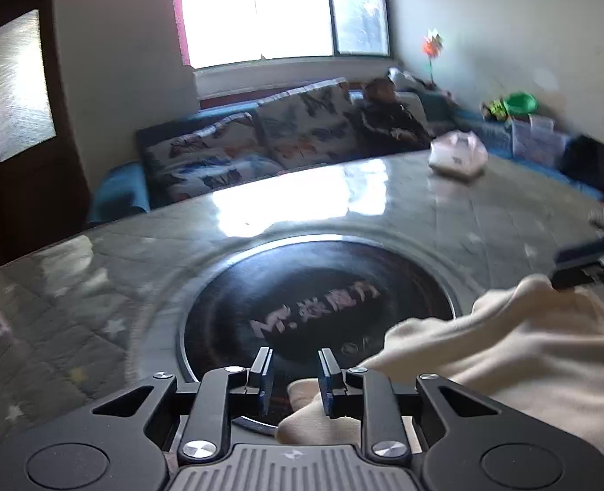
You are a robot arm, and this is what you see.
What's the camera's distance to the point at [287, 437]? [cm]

13.9 centimetres

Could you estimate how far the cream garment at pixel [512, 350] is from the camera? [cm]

16.8 centimetres

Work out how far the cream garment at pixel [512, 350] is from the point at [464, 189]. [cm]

37.6 centimetres

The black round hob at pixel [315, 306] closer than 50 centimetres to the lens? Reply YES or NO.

YES

